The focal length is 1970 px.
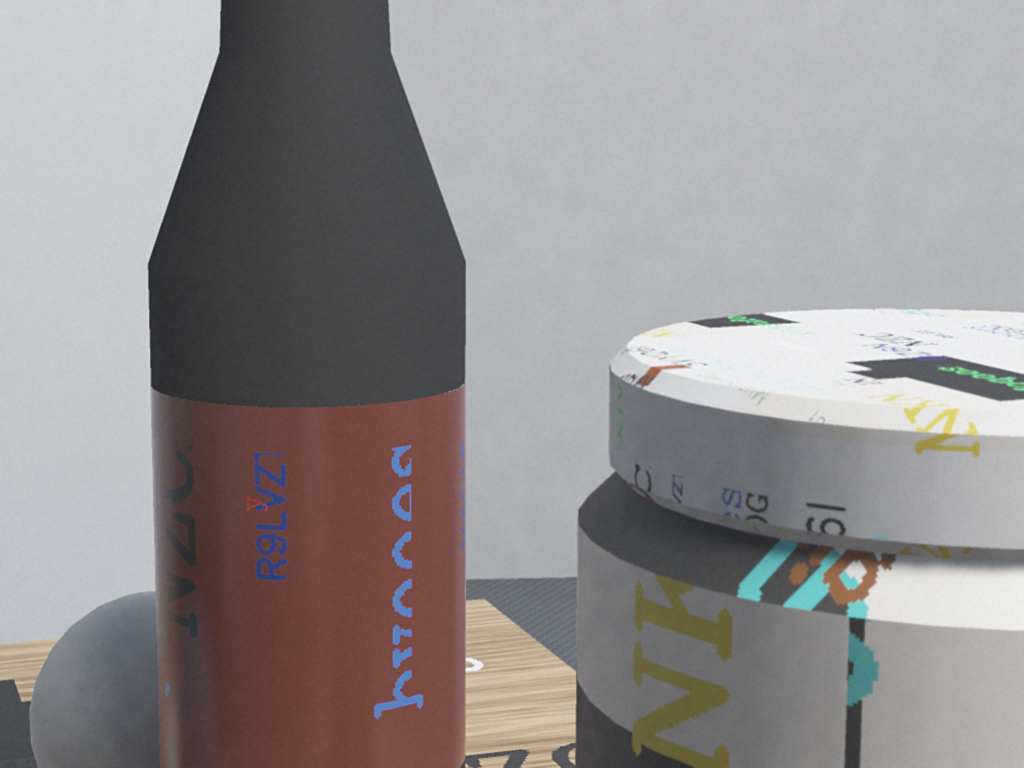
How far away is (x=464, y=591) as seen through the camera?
38.1 cm

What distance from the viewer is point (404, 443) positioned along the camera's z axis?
356 mm

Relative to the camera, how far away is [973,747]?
0.619ft

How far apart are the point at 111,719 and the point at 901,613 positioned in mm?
265

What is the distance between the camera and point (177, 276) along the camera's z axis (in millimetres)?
353

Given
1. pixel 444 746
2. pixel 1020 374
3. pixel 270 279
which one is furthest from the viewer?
pixel 444 746

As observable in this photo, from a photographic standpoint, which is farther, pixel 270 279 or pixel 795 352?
pixel 270 279

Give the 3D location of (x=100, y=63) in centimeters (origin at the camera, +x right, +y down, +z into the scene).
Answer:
(-15.5, -12.1, 74.1)

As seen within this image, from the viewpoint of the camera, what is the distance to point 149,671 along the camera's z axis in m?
0.421

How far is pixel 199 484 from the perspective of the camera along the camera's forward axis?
35.6cm

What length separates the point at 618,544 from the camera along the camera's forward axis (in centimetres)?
21.4

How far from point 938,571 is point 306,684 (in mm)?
187

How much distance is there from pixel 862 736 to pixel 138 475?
0.607 meters

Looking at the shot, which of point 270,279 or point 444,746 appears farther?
point 444,746

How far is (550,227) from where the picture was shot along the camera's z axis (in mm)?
3004

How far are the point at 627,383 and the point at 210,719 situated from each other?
17.2cm

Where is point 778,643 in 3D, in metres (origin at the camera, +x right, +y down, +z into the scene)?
(0.026, 0.026, 0.195)

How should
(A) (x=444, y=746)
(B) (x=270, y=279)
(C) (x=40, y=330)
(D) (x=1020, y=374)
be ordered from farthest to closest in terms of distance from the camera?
(C) (x=40, y=330) > (A) (x=444, y=746) > (B) (x=270, y=279) > (D) (x=1020, y=374)

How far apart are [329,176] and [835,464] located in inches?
6.85

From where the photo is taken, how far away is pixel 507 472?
3.060 meters

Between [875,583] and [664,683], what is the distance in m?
0.027

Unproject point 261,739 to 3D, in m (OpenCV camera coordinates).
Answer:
(-0.046, 0.065, 0.359)

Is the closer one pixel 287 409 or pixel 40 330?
pixel 287 409
